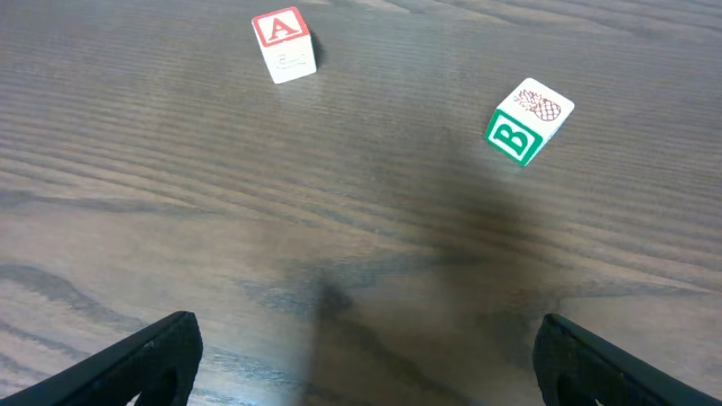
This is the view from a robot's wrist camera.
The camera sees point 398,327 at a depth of 18 centimeters.
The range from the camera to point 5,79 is 25 centimeters.
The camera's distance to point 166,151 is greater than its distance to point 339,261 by 3 centimeters.
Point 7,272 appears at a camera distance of 19 centimeters.
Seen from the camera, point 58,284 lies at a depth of 19 centimeters.
